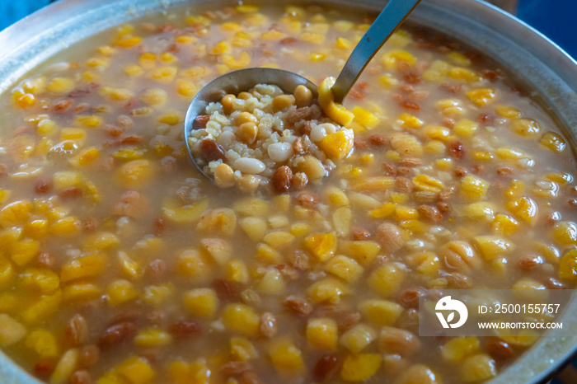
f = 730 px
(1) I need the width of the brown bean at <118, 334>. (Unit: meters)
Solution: 0.008 m
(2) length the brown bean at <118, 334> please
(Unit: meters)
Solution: 0.017 m
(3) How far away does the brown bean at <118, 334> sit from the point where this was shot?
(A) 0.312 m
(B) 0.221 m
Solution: (A)
